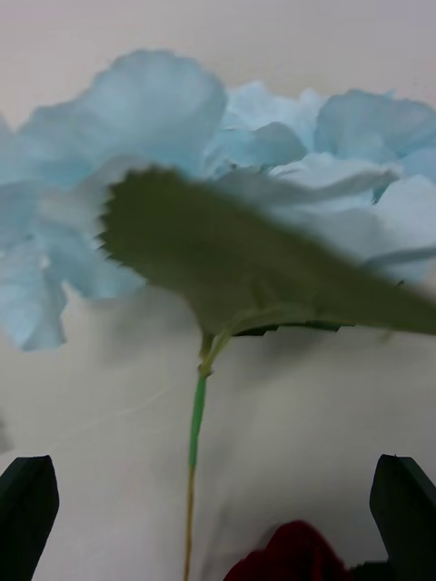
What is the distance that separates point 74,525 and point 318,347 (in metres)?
0.162

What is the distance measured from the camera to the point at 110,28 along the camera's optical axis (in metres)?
0.201

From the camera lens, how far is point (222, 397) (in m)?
0.189

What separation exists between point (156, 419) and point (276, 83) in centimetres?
19.5

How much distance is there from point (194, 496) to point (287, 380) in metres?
0.078

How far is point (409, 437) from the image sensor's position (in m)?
0.184

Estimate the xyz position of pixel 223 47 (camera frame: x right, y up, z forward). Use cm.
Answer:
(0.4, 13.7, 19.8)

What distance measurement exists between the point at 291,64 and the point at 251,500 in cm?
23.8

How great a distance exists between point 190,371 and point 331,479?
0.304 ft

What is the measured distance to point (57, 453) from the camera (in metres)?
0.191

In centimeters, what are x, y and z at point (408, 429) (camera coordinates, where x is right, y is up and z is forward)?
(10.0, -7.3, 18.4)

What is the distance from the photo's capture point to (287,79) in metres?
0.196

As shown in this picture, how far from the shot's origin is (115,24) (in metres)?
0.201

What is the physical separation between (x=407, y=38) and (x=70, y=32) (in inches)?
7.46

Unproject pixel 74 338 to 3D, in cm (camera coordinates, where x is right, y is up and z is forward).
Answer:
(-7.7, -2.6, 19.4)

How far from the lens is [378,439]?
185 mm

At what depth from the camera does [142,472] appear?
0.189m

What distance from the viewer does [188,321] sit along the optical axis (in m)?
0.191
